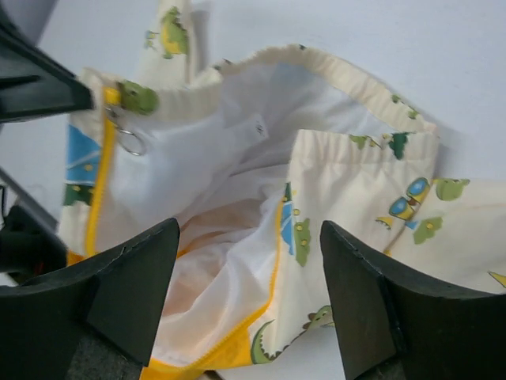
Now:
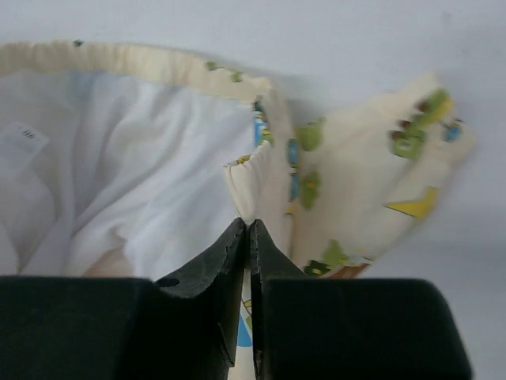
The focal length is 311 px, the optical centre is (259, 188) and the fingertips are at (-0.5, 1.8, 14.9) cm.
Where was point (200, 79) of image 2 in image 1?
[379, 105]
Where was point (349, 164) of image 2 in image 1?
[472, 225]
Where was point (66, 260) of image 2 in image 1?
[220, 191]
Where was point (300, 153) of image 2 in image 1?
[428, 193]
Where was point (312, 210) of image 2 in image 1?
[421, 245]
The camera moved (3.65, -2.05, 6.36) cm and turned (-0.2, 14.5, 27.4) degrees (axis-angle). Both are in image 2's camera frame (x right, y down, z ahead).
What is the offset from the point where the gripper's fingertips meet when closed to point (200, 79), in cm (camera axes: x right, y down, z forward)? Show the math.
In image 1: (379, 105)
Lens distortion: small
With the camera's turn undone = (379, 105) rotated by (0.2, -14.5, -27.4) degrees = (249, 82)
Disparity in x = 249 - 200 = 49 px
Pixels from centre = 249 - 259 = -10 px
Depth = (focal length * move right - pixels from centre * move ahead) / disparity = (311 * 3.65 - (-10) * 6.36) / 49 = (1135.15 - (-63.6)) / 49 = 1198.75 / 49 = 24.5 cm
Right of the camera = (x - centre x) * depth / focal length = (200 - 259) * 24.5 / 311 = -4.6 cm
Down from the camera = (y - centre y) * depth / focal length = (79 - 188) * 24.5 / 311 = -8.6 cm
Offset = (right, down, depth) - fingertips = (-4.6, -8.6, 24.5) - (-0.5, 1.8, 14.9) = (-4.1, -10.4, 9.6) cm
Between the fingers? no
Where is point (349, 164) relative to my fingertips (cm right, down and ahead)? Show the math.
In image 1: (472, 225)
Lens distortion: small, but the parallax is too slight for a reliable depth
Depth ~ 20.2 cm
Right of the camera = (x - centre x) * depth / focal length = (349 - 259) * 20.2 / 311 = 5.8 cm
Down from the camera = (y - centre y) * depth / focal length = (164 - 188) * 20.2 / 311 = -1.6 cm
Offset = (right, down, depth) - fingertips = (5.8, -1.6, 20.2) - (-0.5, 1.8, 14.9) = (6.3, -3.4, 5.3) cm
Between the fingers? no
